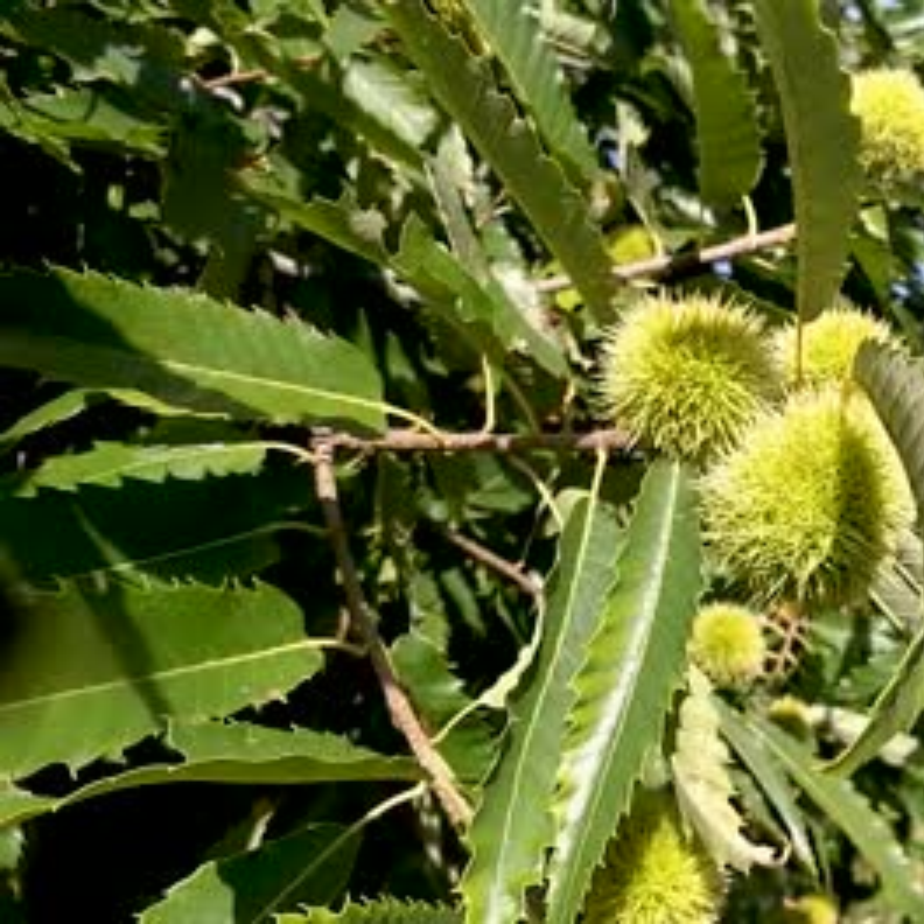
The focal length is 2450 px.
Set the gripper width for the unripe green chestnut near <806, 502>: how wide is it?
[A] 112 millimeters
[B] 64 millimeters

B

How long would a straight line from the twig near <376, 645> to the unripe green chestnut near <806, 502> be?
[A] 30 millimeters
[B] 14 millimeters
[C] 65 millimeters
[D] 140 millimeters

D

